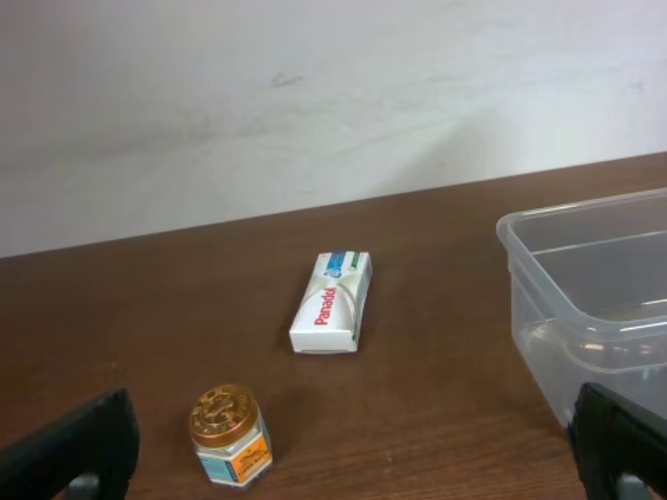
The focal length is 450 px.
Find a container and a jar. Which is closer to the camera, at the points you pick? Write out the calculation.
Container: at (657, 296), depth ≈ 34.9 cm
Jar: at (228, 431), depth ≈ 24.7 cm
Compare the depths: 24.7 < 34.9
Closer to the camera: jar
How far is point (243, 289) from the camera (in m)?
0.467
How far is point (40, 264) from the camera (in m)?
0.587
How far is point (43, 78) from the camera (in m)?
0.524
